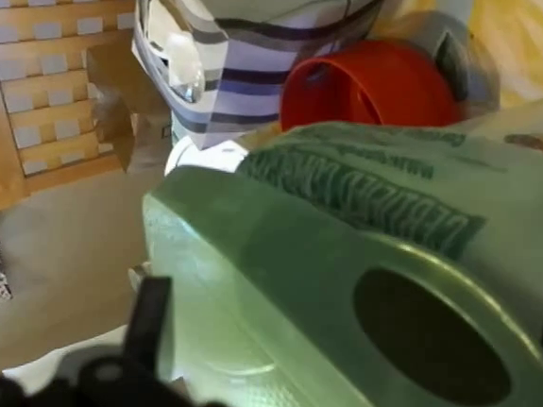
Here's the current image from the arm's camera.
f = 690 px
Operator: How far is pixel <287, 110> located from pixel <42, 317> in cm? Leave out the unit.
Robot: 186.4
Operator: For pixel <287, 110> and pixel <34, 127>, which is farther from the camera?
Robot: pixel <34, 127>
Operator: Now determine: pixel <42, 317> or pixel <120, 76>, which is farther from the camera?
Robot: pixel <42, 317>
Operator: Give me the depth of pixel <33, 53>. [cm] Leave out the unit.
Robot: 101.2
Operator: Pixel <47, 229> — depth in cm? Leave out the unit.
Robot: 202.1
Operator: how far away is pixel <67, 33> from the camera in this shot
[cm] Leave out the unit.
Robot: 100.2
